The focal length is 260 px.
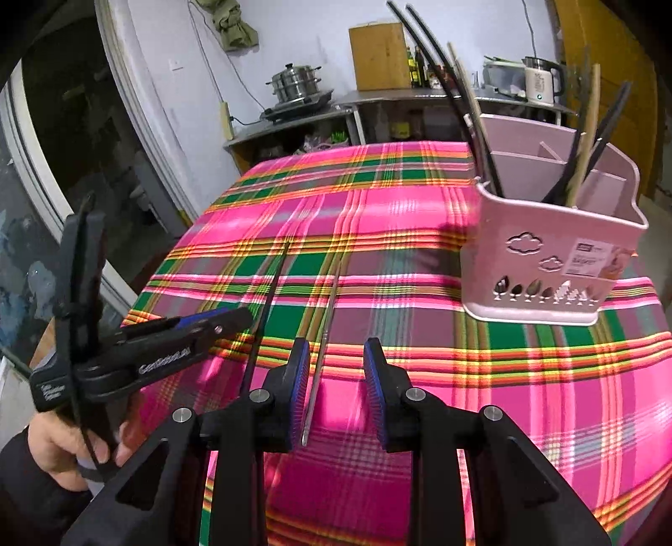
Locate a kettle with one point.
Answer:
[542,81]

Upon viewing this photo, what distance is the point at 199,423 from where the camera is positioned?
67 millimetres

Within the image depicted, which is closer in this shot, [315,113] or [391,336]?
[391,336]

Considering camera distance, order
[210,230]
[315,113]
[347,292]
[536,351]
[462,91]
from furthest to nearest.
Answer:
[315,113] → [210,230] → [347,292] → [536,351] → [462,91]

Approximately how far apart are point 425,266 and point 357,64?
1.51 meters

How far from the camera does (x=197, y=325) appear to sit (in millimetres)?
152

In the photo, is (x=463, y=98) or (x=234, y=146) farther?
(x=234, y=146)

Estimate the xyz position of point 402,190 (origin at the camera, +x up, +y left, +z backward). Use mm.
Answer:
(130, -97, -343)

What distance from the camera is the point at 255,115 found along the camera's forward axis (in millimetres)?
1398

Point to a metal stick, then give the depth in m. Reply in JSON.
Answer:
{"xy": [326, 332], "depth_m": 0.222}

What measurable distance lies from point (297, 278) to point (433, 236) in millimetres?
155

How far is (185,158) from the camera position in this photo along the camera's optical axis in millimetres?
1022

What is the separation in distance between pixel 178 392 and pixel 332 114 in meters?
1.19

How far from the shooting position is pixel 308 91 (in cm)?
108.3

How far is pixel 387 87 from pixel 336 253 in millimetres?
1403

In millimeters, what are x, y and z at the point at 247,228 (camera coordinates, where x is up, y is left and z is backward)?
(83, 135, -379)

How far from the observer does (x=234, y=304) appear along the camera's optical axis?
277 millimetres

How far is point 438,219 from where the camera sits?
0.928ft

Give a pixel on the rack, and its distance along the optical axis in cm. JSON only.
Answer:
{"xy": [546, 269], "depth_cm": 13.5}

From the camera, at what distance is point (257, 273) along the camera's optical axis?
0.30m
